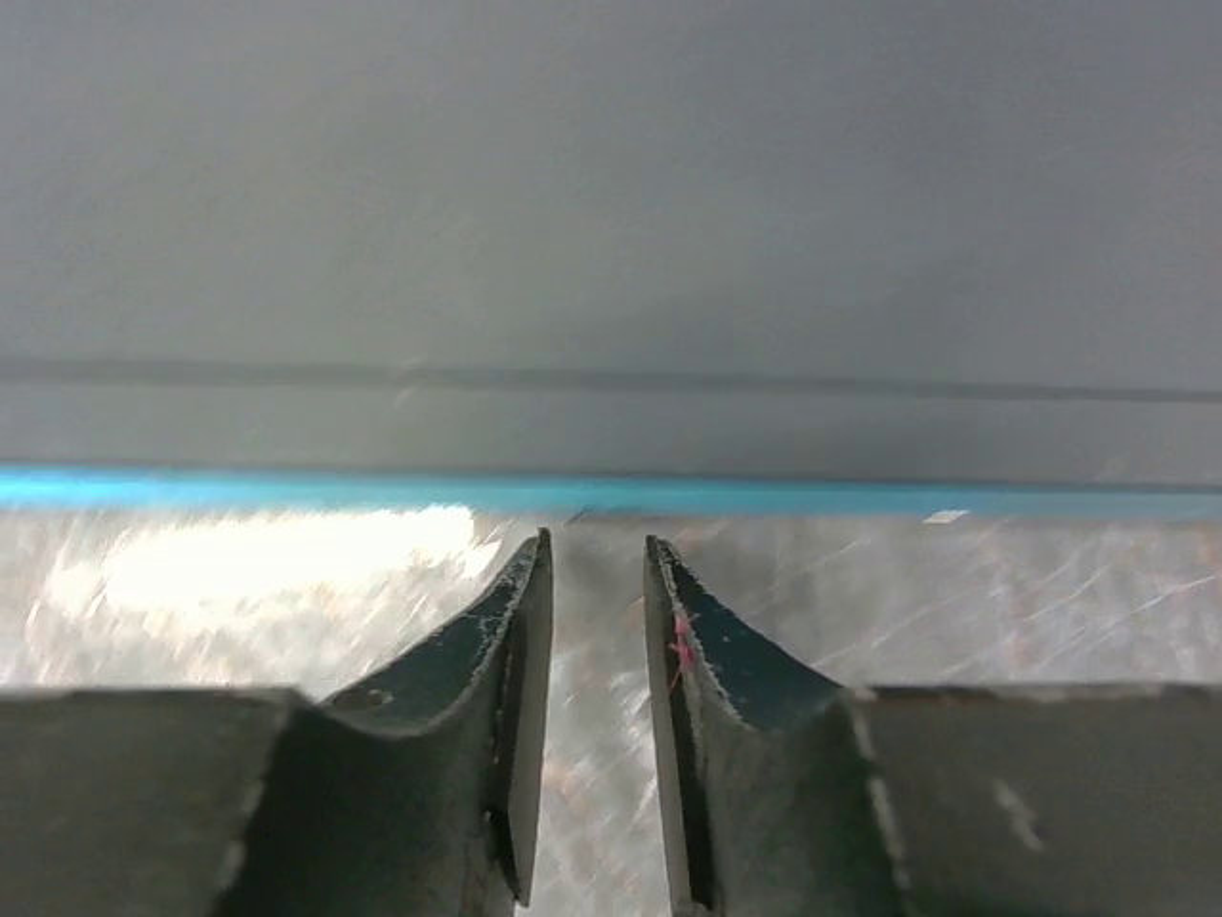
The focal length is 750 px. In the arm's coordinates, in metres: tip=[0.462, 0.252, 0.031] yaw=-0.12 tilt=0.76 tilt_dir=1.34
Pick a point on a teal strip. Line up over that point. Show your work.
Teal strip: pixel (27, 488)
Spot straight below the gripper: (591, 545)
Offset right in the picture ≈ -0.092 m
Offset up in the picture ≈ 0.021 m
Picture right, in the arm's axes = (cos(yaw), sin(yaw)) = (cos(-0.12), sin(-0.12)) = (0.993, -0.120)
Picture up, in the arm's axes = (-sin(yaw), cos(yaw)) = (0.120, 0.993)
Move = offset right × picture right + offset up × picture up = -0.092 × (0.993, -0.120) + 0.021 × (0.120, 0.993) = (-0.089, 0.032) m
Goal = tip + move = (0.462, 0.252) + (-0.089, 0.032) = (0.373, 0.284) m
Distance to move = √((-0.089)² + 0.032²) = 0.095 m
Lined up to begin with (within 0.02 m)? 0.095 ≥ 0.02, so no
